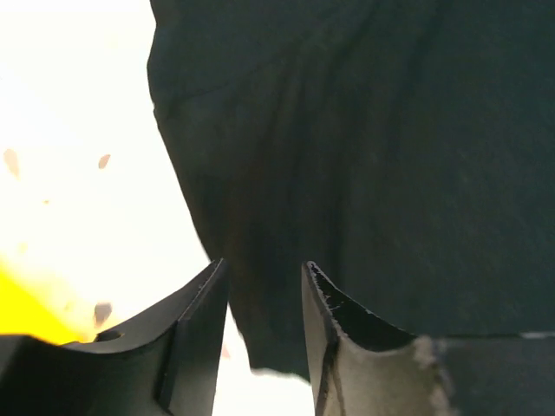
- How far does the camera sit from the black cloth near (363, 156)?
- In this image, the depth of the black cloth near (363, 156) is roughly 19.0 centimetres.
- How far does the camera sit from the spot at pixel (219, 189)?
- In this image, the depth of the spot at pixel (219, 189) is roughly 19.4 centimetres.
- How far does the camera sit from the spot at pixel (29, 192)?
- In this image, the depth of the spot at pixel (29, 192) is roughly 19.6 centimetres.
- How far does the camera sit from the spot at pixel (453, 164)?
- In this image, the depth of the spot at pixel (453, 164) is roughly 19.1 centimetres.
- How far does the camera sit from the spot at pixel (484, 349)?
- In this image, the depth of the spot at pixel (484, 349) is roughly 3.3 centimetres.
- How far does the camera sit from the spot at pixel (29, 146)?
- In this image, the depth of the spot at pixel (29, 146) is roughly 19.0 centimetres.
